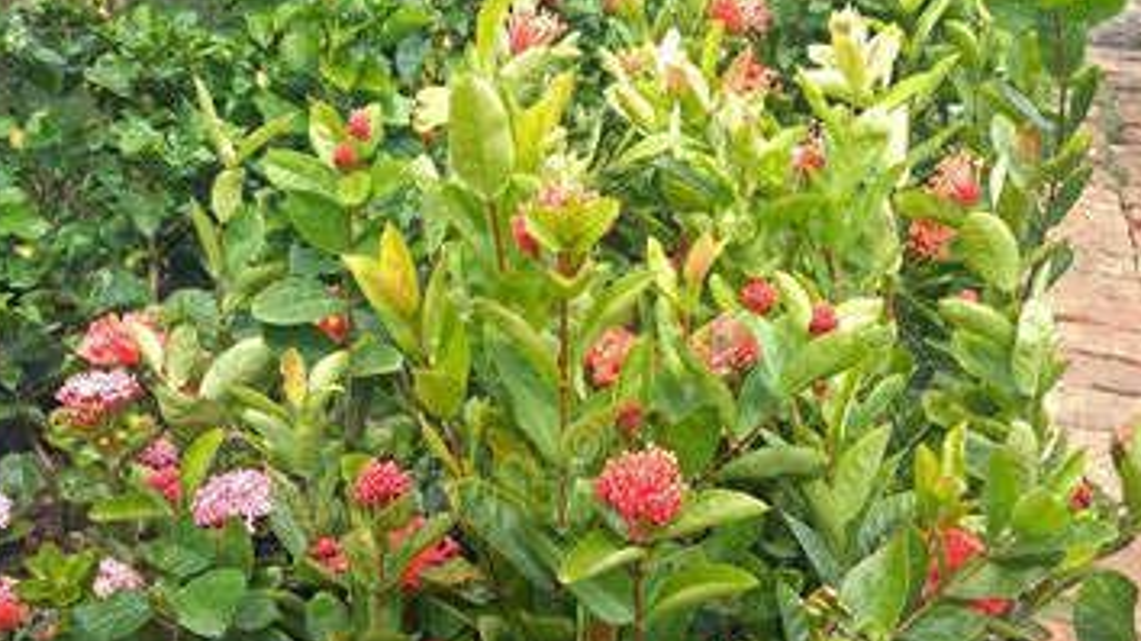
Input: What's the distance to the pink ixora flower at pixel (643, 487) from the camera position? No need to be exact. Write numbers in words.
Output: Four feet
Input: does the red brick at pixel (1110, 410) sit further than 6.5 feet away from the lens
Output: Yes
Input: which one is more distant the point at (372, 578) or the point at (43, 368)
Output: The point at (43, 368)
Input: The point at (652, 581): less than 2 feet from camera?
Output: No
